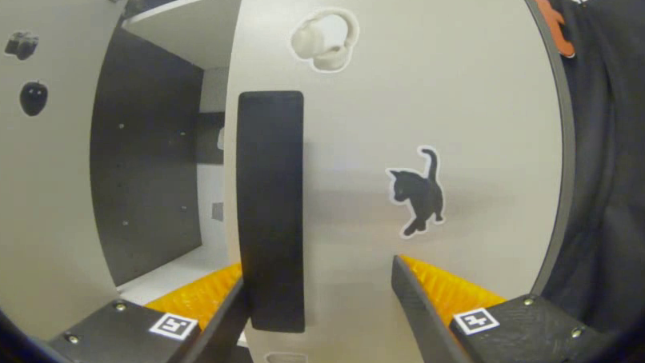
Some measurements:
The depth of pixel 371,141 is 14.5 centimeters.
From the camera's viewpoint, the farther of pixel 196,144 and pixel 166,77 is pixel 196,144.
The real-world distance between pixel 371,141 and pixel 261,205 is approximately 7.5 centimeters.
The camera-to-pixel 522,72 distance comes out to 13.6 centimeters.
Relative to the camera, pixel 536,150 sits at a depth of 14.2 centimeters.
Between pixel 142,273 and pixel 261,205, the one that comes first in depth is pixel 261,205.
